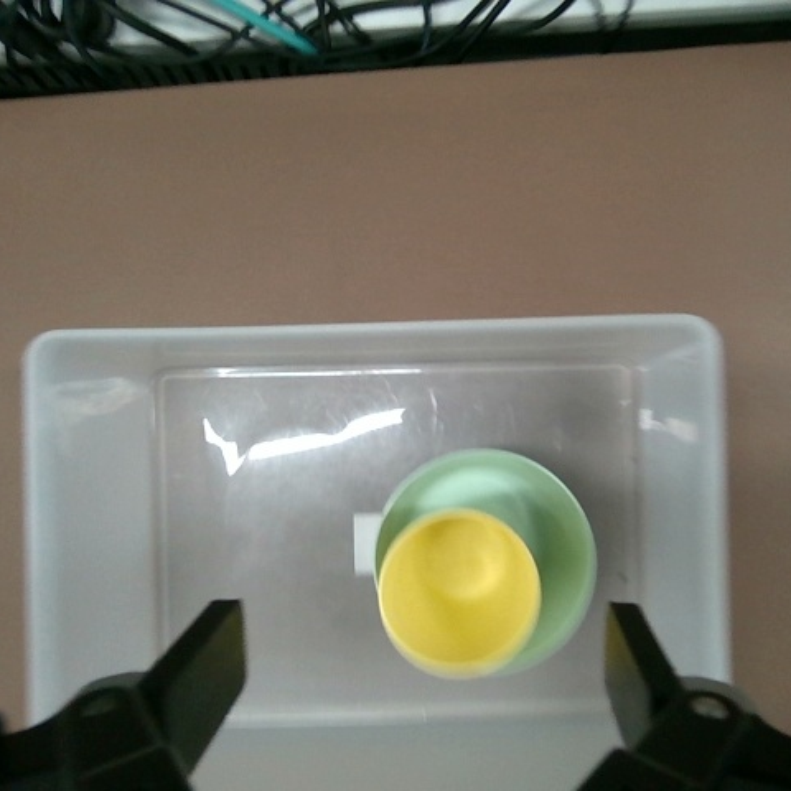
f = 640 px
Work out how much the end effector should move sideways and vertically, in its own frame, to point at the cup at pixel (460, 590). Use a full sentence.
The sideways and vertical offset from the gripper's axis to the cup at pixel (460, 590) is 0.008 meters right and 0.043 meters down.
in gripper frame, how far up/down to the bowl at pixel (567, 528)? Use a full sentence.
The up/down offset of the bowl at pixel (567, 528) from the tool axis, in the end effector's frame, is 0.020 meters down.
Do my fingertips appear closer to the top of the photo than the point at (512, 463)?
No.
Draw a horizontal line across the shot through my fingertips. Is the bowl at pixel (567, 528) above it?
Yes.
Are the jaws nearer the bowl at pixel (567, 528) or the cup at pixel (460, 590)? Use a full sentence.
Of the two candidates, the bowl at pixel (567, 528) and the cup at pixel (460, 590), the one nearest the TCP is the cup.
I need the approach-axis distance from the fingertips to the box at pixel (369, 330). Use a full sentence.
Only counting the approach direction, the box at pixel (369, 330) is forward of the fingertip plane by 0.136 meters.
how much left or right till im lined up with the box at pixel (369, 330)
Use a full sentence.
Taken left-right from the claw, the box at pixel (369, 330) is located 0.033 meters left.
